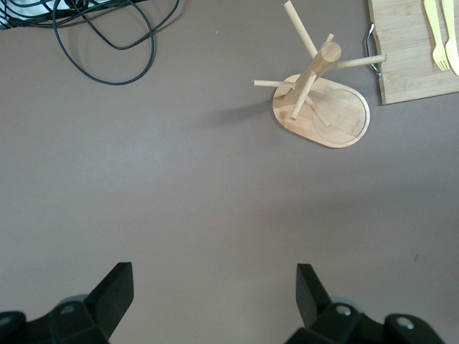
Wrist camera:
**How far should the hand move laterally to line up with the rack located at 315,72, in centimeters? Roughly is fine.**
I'd say 12 centimeters to the right.

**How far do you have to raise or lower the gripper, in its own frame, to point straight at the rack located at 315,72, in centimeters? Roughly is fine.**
It's 18 centimeters up.

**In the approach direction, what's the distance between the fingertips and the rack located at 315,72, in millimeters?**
The rack located at 315,72 is 235 millimeters ahead.

